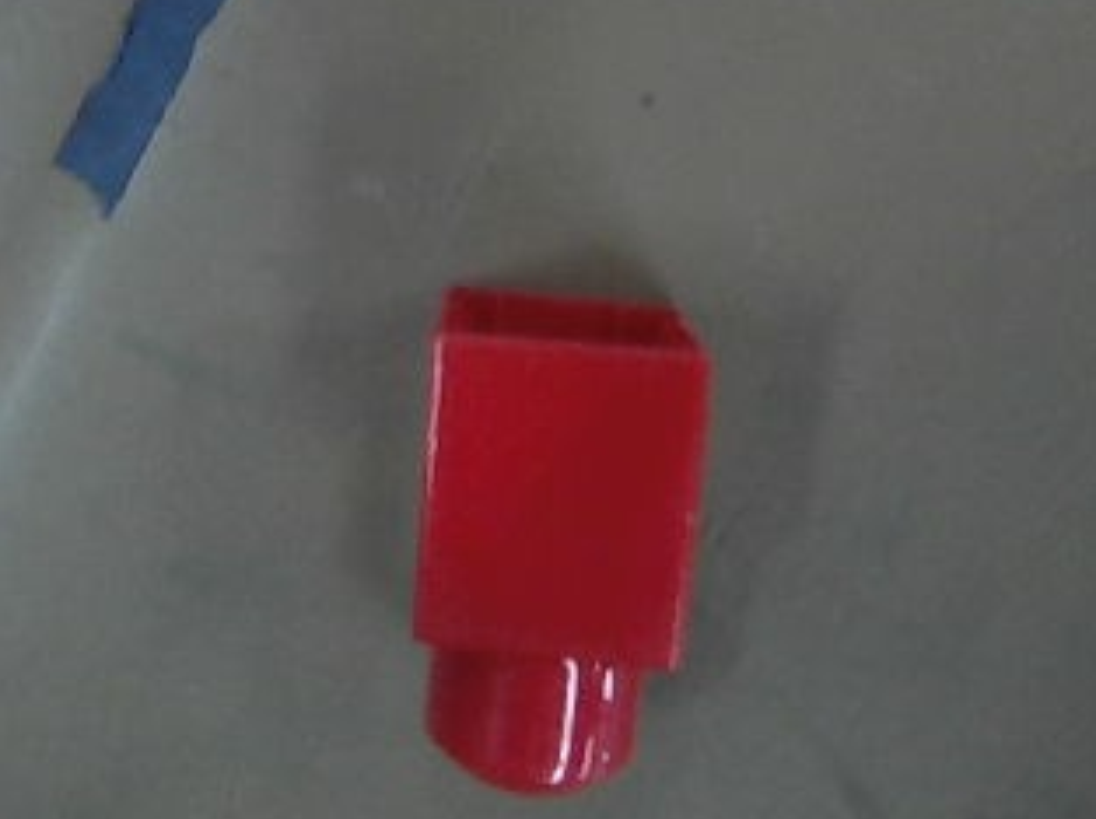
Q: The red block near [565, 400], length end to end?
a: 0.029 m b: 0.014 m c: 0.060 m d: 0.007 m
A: c
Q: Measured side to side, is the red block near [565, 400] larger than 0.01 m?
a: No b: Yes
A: b
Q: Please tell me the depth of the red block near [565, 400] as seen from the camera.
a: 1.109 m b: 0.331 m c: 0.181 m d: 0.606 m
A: c
